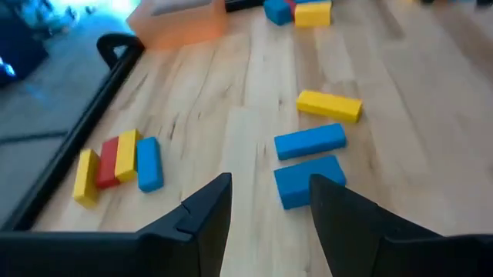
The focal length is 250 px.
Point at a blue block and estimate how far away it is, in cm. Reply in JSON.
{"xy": [322, 138], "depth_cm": 27.1}
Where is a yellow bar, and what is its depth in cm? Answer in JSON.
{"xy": [85, 193], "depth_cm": 28.8}
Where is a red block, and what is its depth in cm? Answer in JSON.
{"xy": [106, 181], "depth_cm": 30.7}
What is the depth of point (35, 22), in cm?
323.3
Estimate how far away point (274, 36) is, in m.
0.459
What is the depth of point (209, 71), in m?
0.433
